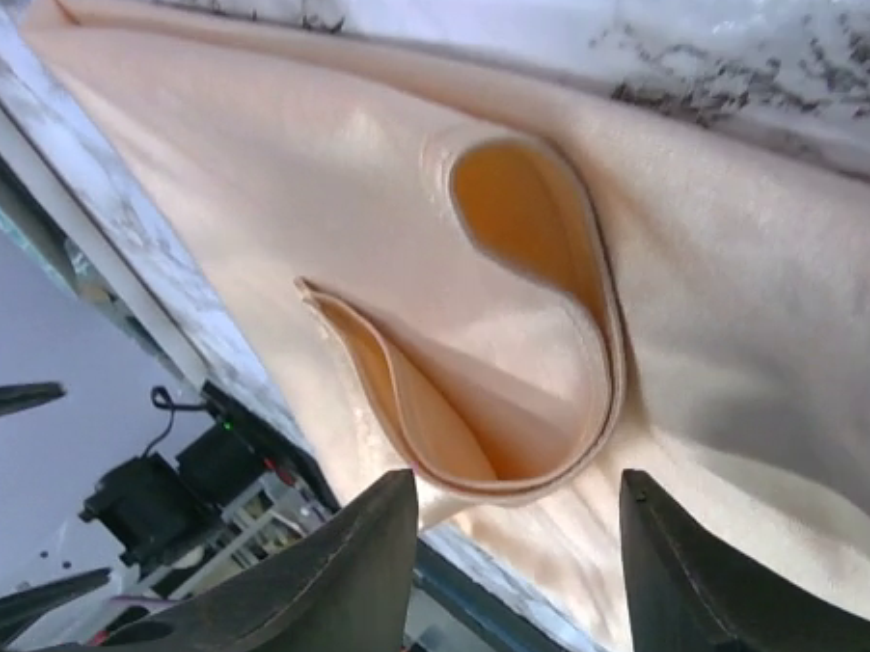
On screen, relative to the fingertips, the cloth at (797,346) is higher.
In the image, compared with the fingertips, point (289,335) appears higher.
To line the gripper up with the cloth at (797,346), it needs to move 4.3 centimetres right.
